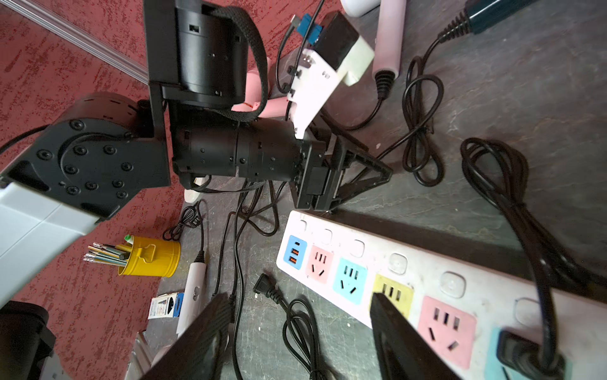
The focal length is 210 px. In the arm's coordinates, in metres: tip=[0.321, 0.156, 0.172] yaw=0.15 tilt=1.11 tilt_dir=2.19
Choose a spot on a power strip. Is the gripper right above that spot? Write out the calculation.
Power strip: pixel (460, 301)
Spot straight below the gripper: (404, 305)
Error right in the picture ≈ 0.040 m
Error up in the picture ≈ 0.002 m
Picture right, in the arm's axes = (cos(yaw), sin(yaw)) = (cos(0.15), sin(0.15)) = (0.989, 0.149)
Picture up, in the arm's axes = (-sin(yaw), cos(yaw)) = (-0.149, 0.989)
Move = error right * picture right + error up * picture up = 0.040 * (0.989, 0.149) + 0.002 * (-0.149, 0.989) = (0.039, 0.008) m
New position = tip + move = (0.321, 0.156) + (0.039, 0.008) = (0.360, 0.164) m
Length of the move = sqrt(0.039^2 + 0.008^2) = 0.040 m
Lined up (within 0.02 m)? 0.040 >= 0.02, so no
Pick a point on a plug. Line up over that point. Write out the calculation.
Plug: pixel (264, 288)
Spot straight below the gripper: (404, 305)
Error right in the picture ≈ -0.204 m
Error up in the picture ≈ 0.018 m
Picture right, in the arm's axes = (cos(yaw), sin(yaw)) = (cos(0.15), sin(0.15)) = (0.989, 0.149)
Picture up, in the arm's axes = (-sin(yaw), cos(yaw)) = (-0.149, 0.989)
Move = error right * picture right + error up * picture up = -0.204 * (0.989, 0.149) + 0.018 * (-0.149, 0.989) = (-0.204, -0.013) m
New position = tip + move = (0.321, 0.156) + (-0.204, -0.013) = (0.117, 0.143) m
Length of the move = sqrt((-0.204)^2 + (-0.013)^2) = 0.204 m
Lined up already (within 0.02 m)? 0.204 >= 0.02, so no
